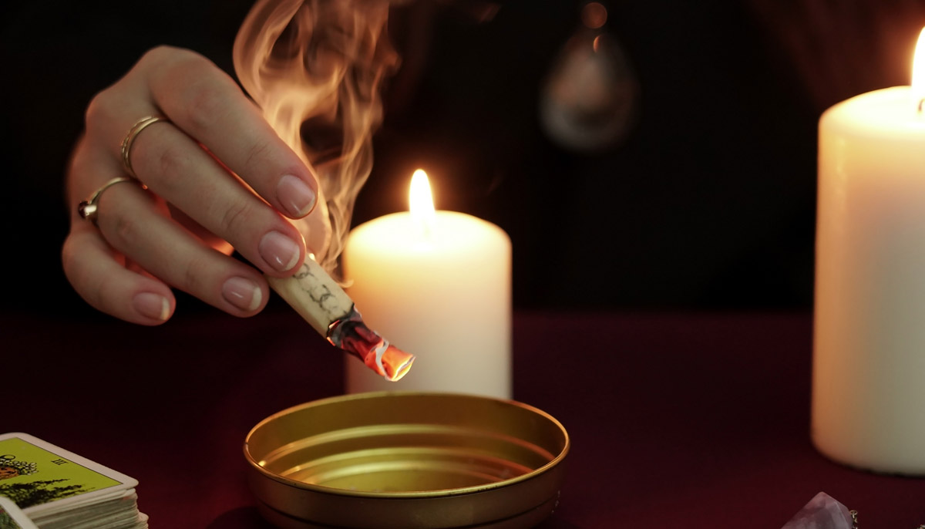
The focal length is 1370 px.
The gold band ring at column 94, row 199 is how far from the camera? Answer in inches. Digits only.
Answer:
20.6
From this vantage point, how far off is the white pillar candle at column 433, row 298? Answer in inches. Digits only.
Answer:
19.3
Say the depth of the burning paper at column 338, row 320. Answer in inches. Digits only.
Answer:
17.2
Is the spot at column 792, row 453 less than 30in from the camera?
Answer:
yes
How far back from the lens is the spot at column 310, row 385? Answer in inches. Digits only.
Answer:
21.2
Kindly provide the distance between the spot at column 792, row 453 and the burning paper at column 338, row 320. Answer in inches. Digits only.
Answer:
6.4
